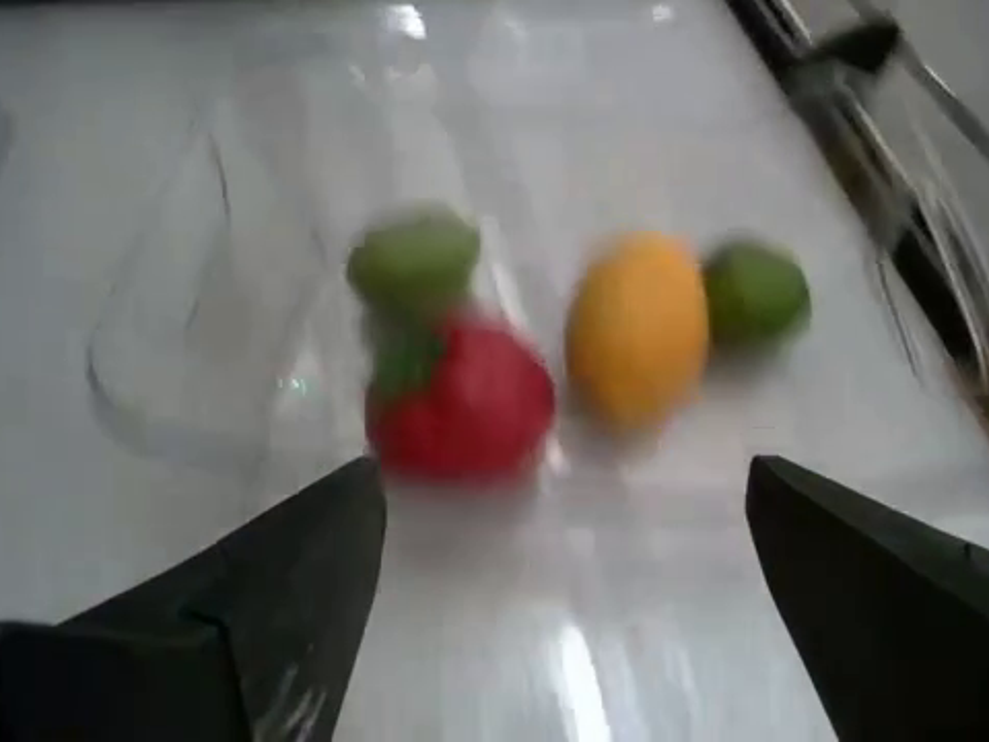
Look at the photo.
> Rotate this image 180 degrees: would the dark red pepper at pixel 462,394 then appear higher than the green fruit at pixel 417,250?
yes
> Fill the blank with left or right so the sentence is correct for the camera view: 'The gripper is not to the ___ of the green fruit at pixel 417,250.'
left
